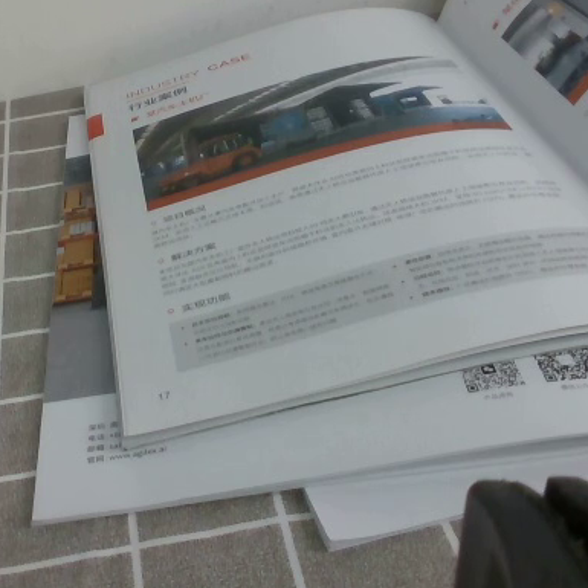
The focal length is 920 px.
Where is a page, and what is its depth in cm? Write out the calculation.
Position in the image: (335, 222)
Endpoints: (104, 257), (553, 159)
Apparent size = sqrt((553 - 104)^2 + (257 - 159)^2) = 460 px
True size ≈ 20.1 cm
Depth = focal length * true size / apparent size = 920 * 20.1 / 460 = 40.2 cm
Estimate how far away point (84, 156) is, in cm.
49.3
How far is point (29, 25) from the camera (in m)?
0.53
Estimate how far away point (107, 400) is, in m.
0.35
